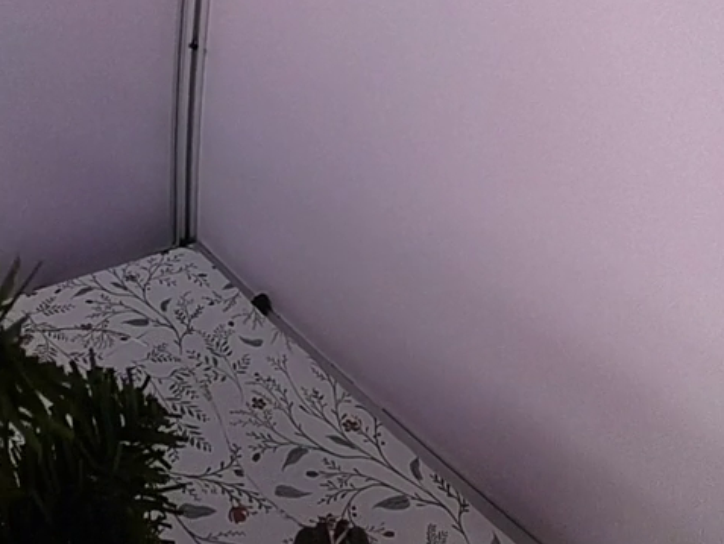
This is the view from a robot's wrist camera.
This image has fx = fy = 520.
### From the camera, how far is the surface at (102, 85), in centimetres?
I'd say 55.4 cm.

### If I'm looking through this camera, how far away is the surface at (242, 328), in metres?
Close to 0.578 m.

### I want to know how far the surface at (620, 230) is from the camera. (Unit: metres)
Roughly 0.310 m from the viewpoint.

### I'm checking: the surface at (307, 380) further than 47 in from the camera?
no

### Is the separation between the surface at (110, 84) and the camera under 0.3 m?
no

